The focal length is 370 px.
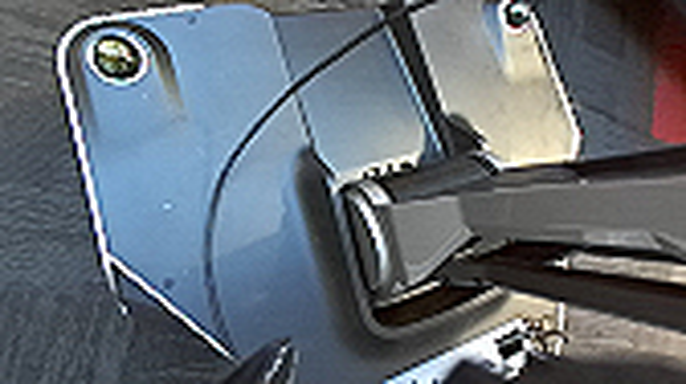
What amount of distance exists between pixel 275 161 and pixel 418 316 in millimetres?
236

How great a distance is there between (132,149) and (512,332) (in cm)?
48.8

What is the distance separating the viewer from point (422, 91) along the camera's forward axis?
20.11 inches

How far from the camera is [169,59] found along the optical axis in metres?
0.391

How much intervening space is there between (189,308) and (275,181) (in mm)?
156

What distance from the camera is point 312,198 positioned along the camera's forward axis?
0.415 metres

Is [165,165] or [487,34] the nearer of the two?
[165,165]

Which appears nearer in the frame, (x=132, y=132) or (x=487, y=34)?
(x=132, y=132)

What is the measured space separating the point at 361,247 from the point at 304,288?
3.09 inches

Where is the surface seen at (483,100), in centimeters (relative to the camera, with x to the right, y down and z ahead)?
(20.6, -14.4, 51.7)

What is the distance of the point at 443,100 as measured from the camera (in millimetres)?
495

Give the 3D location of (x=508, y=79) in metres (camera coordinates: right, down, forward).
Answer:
(0.251, -0.181, 0.538)

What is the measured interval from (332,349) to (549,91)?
49.4 cm

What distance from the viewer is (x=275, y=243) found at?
0.397m

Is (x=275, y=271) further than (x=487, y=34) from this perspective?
No

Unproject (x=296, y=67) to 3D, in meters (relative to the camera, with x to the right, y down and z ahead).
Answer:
(-0.055, -0.175, 0.476)

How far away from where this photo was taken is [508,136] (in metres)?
0.518

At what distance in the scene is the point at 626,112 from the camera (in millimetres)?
1035

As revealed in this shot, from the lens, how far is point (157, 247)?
0.360 meters

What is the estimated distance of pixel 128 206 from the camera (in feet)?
1.174

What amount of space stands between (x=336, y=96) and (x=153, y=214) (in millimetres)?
265
